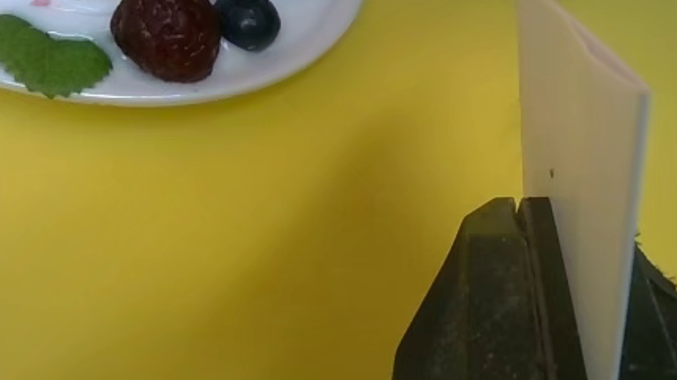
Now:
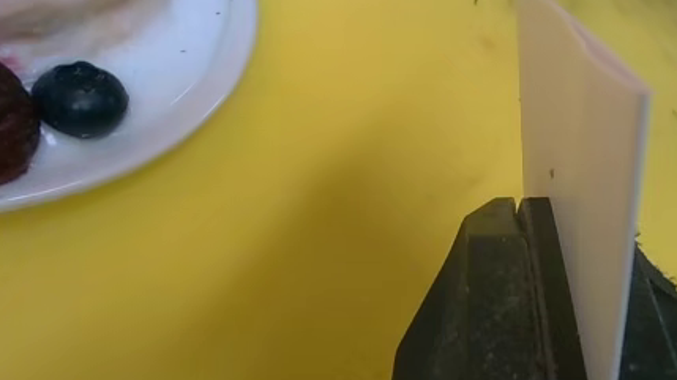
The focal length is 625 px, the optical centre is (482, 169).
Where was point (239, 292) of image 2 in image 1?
[366, 181]
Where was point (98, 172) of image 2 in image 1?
[260, 78]
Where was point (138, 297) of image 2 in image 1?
[291, 179]
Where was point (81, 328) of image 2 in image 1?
[252, 199]
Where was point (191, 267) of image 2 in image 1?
[329, 159]
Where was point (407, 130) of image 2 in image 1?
[494, 62]
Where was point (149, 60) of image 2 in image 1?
out of view
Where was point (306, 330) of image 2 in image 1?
[420, 214]
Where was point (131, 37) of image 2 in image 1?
out of view
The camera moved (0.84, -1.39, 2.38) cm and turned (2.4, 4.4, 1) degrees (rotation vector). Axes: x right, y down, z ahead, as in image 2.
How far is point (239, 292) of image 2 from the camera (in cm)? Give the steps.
In image 1: (366, 181)
Lens distortion: small
With the camera's turn undone = (366, 181) rotated by (-2.4, -4.4, -1) degrees = (316, 210)
Disparity in y = 210 - 292 = -82 px
Pixels from centre = 210 - 169 = 41 px
Depth = (focal length × move down - pixels from centre × move ahead) / disparity = (625 × (-1.39) - 41 × 2.38) / (-82) = (-868.75 - 97.58) / (-82) = -966.33 / (-82) = 11.8 cm
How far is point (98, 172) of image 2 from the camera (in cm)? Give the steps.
In image 1: (260, 78)
Lens distortion: small
With the camera's turn undone = (260, 78) rotated by (-2.4, -4.4, -1) degrees = (204, 107)
Disparity in x = 204 - 98 = 106 px
Pixels from centre = 204 - 482 = -278 px
Depth = (focal length × move right - pixels from centre × move ahead) / disparity = (625 × 0.84 - (-278) × 2.38) / 106 = (525 - (-661.64)) / 106 = 1186.64 / 106 = 11.2 cm
